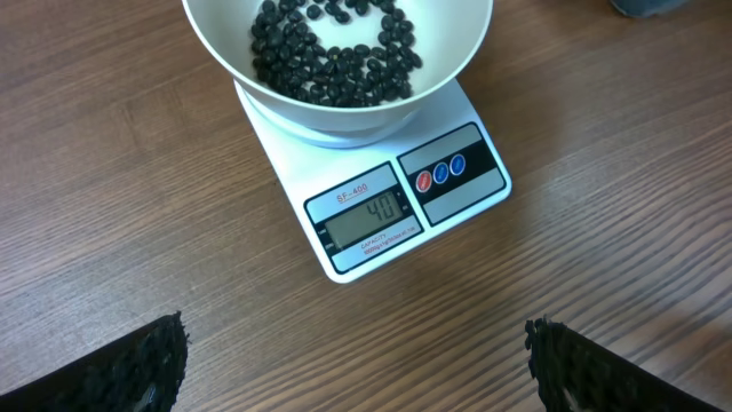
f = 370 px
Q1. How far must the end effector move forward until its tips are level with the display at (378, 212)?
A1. Looks like 15.7cm.

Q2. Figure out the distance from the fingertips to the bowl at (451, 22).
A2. The bowl at (451, 22) is 21.3cm away.

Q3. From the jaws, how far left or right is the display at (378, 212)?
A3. Probably 0.7cm right.

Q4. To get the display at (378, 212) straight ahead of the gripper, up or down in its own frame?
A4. It's down in the gripper's frame.

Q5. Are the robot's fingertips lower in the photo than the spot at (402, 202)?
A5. Yes.

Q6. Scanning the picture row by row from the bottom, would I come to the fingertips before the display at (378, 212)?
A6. Yes.

